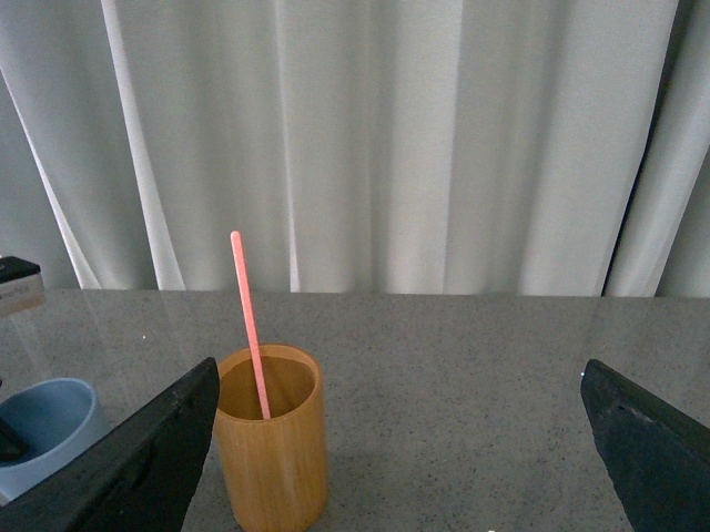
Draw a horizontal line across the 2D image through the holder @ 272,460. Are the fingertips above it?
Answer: Yes.
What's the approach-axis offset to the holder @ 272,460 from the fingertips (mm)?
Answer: Roughly 114 mm.
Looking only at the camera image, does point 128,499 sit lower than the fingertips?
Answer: Yes.
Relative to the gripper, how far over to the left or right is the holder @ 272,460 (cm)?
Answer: Estimate: 6.3 cm left.
